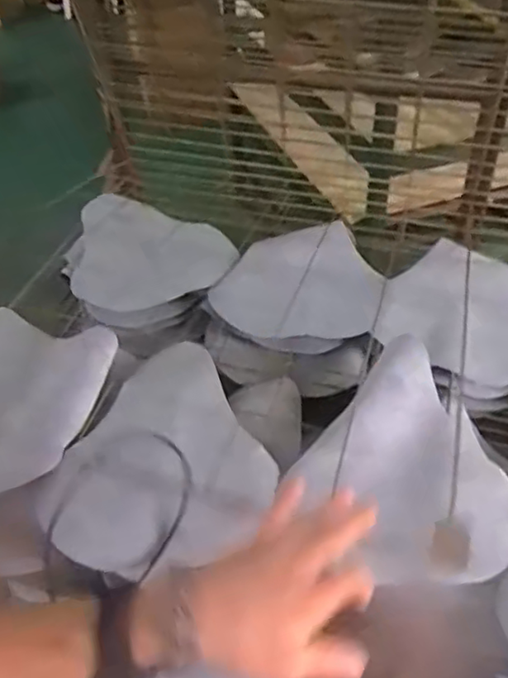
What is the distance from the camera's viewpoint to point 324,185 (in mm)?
1117

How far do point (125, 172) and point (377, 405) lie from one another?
2.229ft

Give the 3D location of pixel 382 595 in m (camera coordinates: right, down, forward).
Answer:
(0.156, 0.311, 0.764)

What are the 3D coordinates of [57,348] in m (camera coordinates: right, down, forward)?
(-0.242, 0.012, 0.799)

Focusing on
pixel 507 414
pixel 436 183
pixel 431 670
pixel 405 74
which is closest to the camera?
pixel 431 670

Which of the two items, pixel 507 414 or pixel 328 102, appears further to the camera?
pixel 328 102

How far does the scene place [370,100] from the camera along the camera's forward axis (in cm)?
97.3

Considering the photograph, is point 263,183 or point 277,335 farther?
point 263,183

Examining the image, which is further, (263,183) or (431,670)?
(263,183)

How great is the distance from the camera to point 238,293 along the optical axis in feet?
3.021

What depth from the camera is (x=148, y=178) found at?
117.3 centimetres

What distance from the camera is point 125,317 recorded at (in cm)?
91.6

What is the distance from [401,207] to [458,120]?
177 mm

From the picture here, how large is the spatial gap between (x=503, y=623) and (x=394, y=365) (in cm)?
29.7

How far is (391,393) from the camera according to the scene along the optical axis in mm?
741

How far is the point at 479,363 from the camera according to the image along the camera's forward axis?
0.792 metres

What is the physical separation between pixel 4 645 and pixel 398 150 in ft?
2.896

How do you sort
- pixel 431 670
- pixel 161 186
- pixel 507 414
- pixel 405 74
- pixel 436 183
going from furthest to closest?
pixel 161 186 → pixel 436 183 → pixel 405 74 → pixel 507 414 → pixel 431 670

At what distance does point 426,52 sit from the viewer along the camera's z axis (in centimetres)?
89.1

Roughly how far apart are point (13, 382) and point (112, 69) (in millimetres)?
560

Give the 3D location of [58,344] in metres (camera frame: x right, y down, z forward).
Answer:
(-0.246, 0.007, 0.816)

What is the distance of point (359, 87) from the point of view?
3.174ft

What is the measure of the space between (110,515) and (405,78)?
0.721 metres
